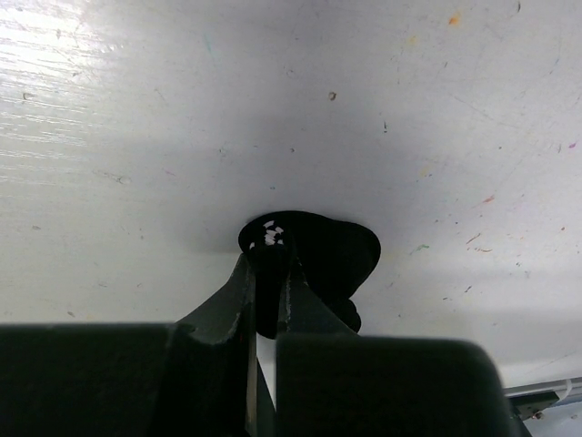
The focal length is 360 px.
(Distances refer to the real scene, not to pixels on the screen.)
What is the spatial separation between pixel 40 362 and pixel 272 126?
100 mm

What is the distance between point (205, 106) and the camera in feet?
0.361

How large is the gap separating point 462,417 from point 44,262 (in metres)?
0.152

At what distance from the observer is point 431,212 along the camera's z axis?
6.66 inches

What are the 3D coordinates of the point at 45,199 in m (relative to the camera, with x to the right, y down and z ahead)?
(-0.082, -0.007, 0.118)

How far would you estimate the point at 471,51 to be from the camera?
0.389ft

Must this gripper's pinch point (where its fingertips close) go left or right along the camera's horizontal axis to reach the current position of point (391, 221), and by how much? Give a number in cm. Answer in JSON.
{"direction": "right", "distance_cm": 5.3}

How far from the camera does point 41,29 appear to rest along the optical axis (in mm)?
87

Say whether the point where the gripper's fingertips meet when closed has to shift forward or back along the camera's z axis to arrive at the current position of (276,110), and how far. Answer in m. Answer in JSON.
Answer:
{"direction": "back", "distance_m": 0.033}

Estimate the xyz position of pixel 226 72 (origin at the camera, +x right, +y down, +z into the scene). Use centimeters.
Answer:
(-1.9, -4.4, 10.5)

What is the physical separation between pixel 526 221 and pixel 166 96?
192 mm

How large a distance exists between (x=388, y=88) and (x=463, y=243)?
110 millimetres

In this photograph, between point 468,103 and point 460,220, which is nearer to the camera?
point 468,103

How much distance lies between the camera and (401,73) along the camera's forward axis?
11.8 centimetres

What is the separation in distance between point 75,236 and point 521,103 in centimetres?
17.8

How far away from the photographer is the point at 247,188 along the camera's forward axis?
13.5 centimetres

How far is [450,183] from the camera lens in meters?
0.159

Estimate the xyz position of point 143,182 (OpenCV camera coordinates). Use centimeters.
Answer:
(-5.0, -1.3, 12.2)

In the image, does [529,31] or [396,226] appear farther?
[396,226]

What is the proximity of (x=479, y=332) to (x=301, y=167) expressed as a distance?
0.232m

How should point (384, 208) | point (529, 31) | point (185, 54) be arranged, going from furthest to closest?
point (384, 208)
point (529, 31)
point (185, 54)

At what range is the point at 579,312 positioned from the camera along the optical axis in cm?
30.3

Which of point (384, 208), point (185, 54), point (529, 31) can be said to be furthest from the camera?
point (384, 208)

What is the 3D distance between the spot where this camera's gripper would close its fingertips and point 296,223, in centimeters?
1.9

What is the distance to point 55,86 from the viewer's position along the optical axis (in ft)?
0.316

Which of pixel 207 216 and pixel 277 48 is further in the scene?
pixel 207 216

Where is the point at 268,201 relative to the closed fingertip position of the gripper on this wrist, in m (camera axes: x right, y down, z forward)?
(-0.002, -0.025, -0.008)
